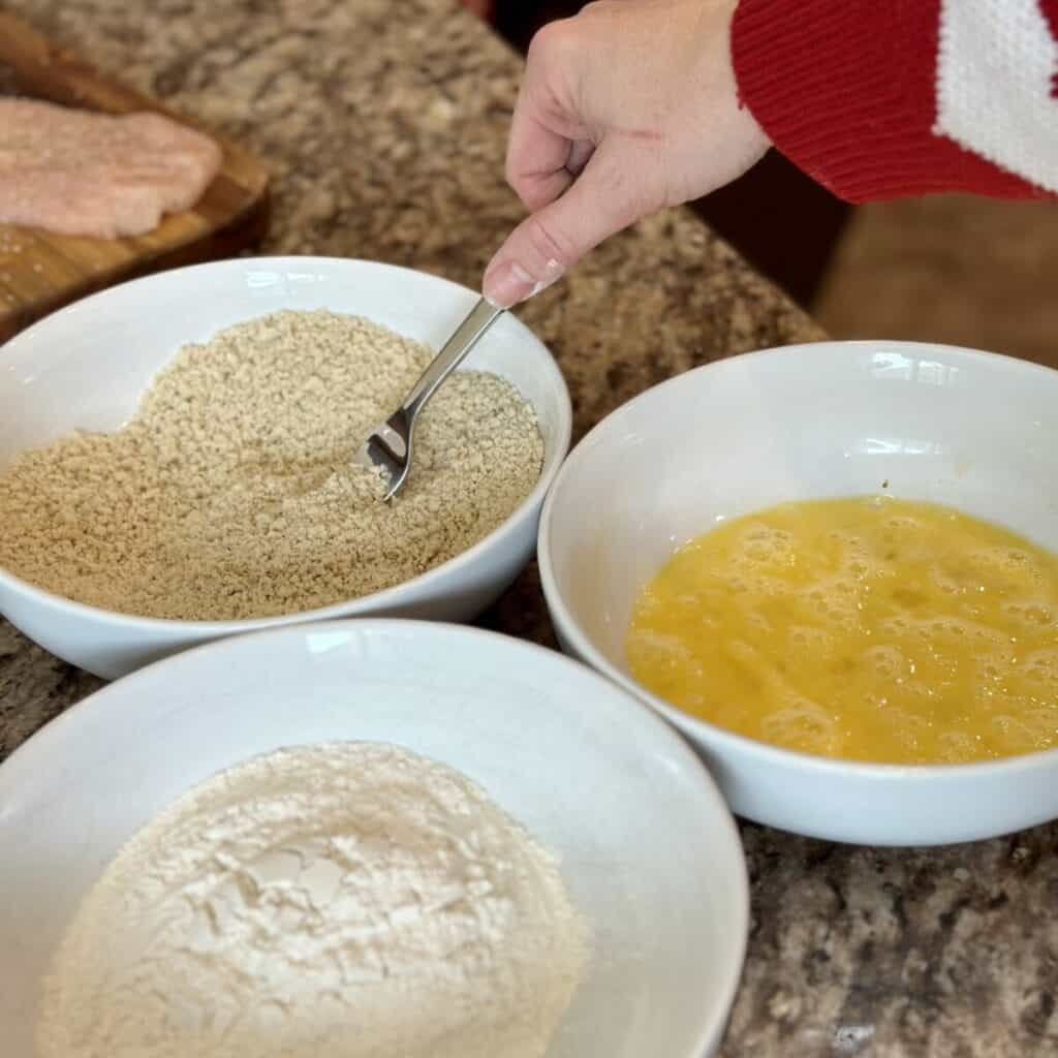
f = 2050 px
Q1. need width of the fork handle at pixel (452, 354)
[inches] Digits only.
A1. 0.4

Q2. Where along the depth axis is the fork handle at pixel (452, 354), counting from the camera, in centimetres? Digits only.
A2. 86.6

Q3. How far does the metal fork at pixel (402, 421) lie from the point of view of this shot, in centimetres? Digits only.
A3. 86.3

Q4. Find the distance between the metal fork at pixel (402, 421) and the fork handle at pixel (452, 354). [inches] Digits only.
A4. 1.4

